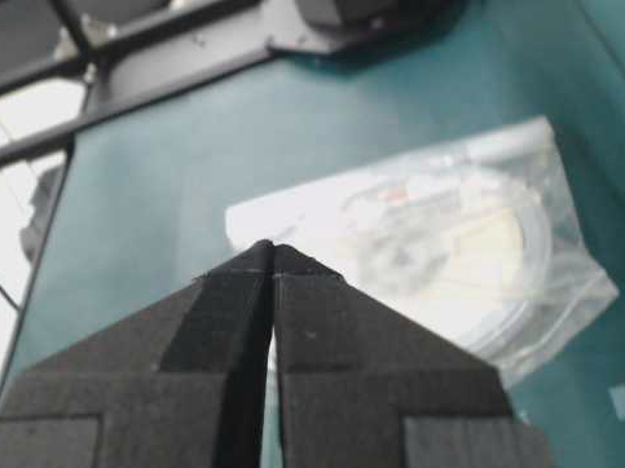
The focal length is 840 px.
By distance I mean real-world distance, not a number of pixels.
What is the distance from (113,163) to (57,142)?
3.51 inches

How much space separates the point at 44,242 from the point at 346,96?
0.866 ft

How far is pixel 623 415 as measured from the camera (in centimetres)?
38.2

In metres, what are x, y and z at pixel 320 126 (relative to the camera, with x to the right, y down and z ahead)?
(0.006, -0.082, 0.637)

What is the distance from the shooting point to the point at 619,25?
1.950ft

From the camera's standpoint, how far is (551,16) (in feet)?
2.074

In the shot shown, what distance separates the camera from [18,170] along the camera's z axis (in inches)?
30.12

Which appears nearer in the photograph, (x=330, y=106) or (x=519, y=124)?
(x=519, y=124)

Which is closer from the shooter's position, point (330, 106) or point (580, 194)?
point (580, 194)

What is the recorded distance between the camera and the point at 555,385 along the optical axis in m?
0.404

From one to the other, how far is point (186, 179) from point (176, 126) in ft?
0.277

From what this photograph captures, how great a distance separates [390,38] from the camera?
2.245 feet

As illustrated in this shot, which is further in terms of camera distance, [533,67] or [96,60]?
[96,60]

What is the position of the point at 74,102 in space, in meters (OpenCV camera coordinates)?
(-0.234, -0.129, 0.823)

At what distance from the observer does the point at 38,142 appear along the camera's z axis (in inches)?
30.30

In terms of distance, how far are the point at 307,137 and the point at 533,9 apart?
7.85 inches

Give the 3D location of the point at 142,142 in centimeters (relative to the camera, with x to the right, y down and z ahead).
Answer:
(-14.5, -7.8, 71.7)

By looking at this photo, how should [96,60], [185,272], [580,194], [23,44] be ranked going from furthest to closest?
[23,44] → [96,60] → [185,272] → [580,194]

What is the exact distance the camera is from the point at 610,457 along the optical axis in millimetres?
370

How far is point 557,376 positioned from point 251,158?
310 mm

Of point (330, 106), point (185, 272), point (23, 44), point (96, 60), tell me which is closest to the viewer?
point (185, 272)

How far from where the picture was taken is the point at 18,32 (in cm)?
166.0

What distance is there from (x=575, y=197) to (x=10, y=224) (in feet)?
1.495
